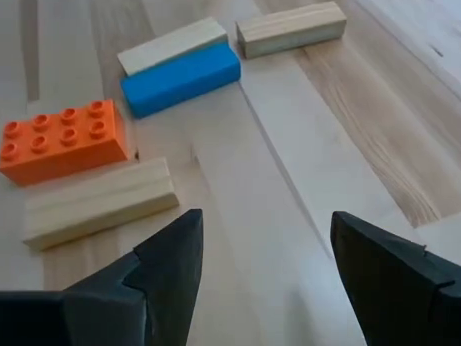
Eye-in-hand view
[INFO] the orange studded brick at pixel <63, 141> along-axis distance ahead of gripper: 3 inches
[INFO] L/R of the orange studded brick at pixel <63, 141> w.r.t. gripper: Left
